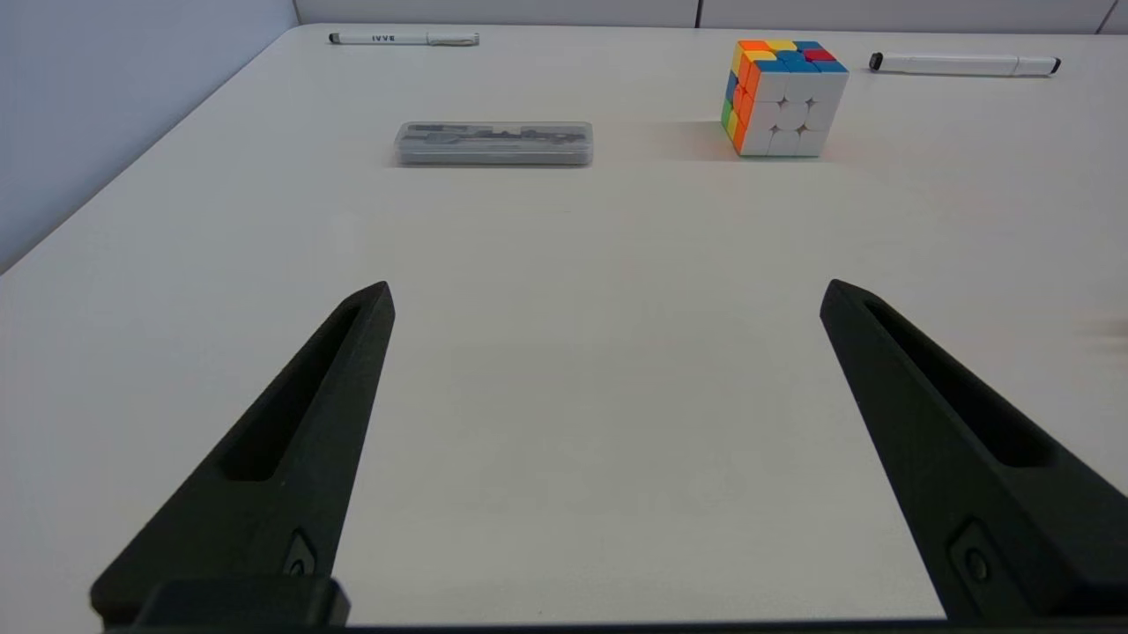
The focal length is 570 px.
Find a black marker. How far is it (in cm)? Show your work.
Pixel: (963, 64)
Edge pixels: (869, 62), (1057, 68)
Span in pixels = √((1057 - 869)² + (68 - 62)²) = 188 px
True span ≈ 15.7 cm
Distance = focal length × true span / span in pixels = 570 × 15.7 / 188 = 47.6 cm
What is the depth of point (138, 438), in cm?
20.7
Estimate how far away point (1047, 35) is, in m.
0.568
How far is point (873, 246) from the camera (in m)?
0.300
